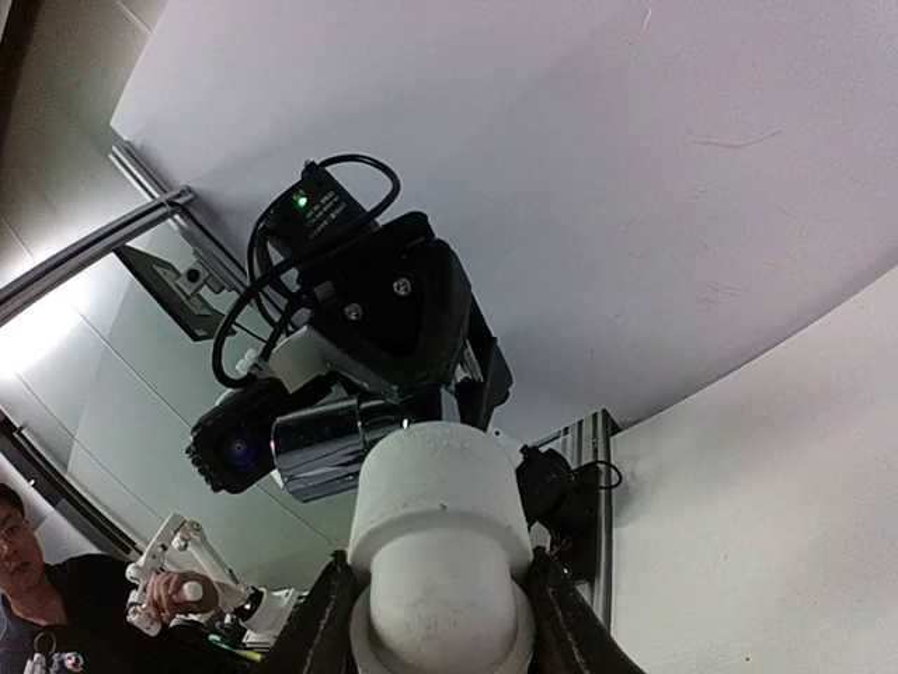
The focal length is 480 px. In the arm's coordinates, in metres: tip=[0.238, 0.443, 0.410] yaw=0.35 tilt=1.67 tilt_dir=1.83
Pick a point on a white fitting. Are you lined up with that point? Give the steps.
White fitting: at (441, 541)
Going straight down, the gripper lands at: (449, 579)
Error right in the picture ≈ 0.012 m
Error up in the picture ≈ -0.009 m, ignoring height (the point only appears above the landing spot because of the viewpoint)
Picture right, in the arm's axes = (cos(yaw), sin(yaw)) = (cos(0.35), sin(0.35)) = (0.939, 0.343)
Picture up, in the arm's axes = (-sin(yaw), cos(yaw)) = (-0.343, 0.939)
Move = error right × picture right + error up × picture up = 0.012 × (0.939, 0.343) + (-0.009) × (-0.343, 0.939) = (0.014, -0.004) m
Target = tip + move = (0.238, 0.443) + (0.014, -0.004) = (0.252, 0.439) m
Length of the move = √(0.014² + (-0.004)²) = 0.015 m
Lined up (within 0.02 m)? 0.015 < 0.02, so yes
